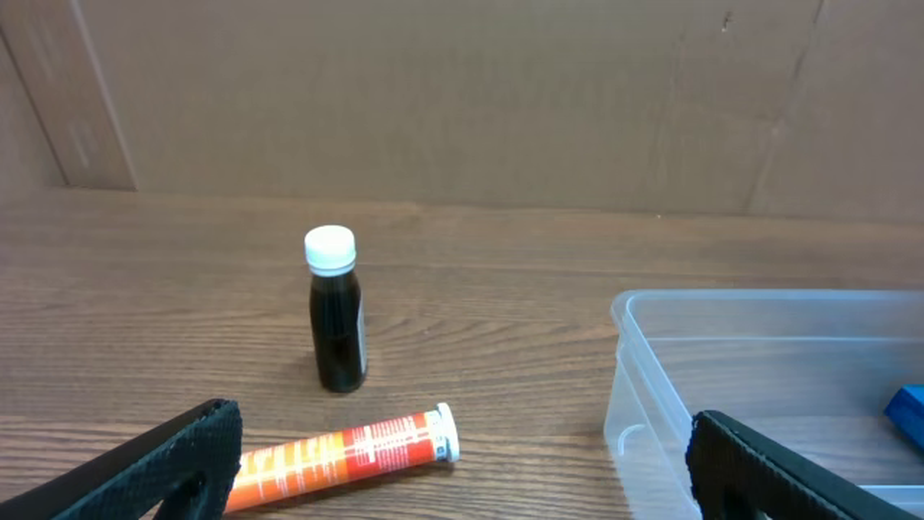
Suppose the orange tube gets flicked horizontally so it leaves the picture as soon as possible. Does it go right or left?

Left.

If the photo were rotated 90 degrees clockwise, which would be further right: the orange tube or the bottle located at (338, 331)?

The bottle.

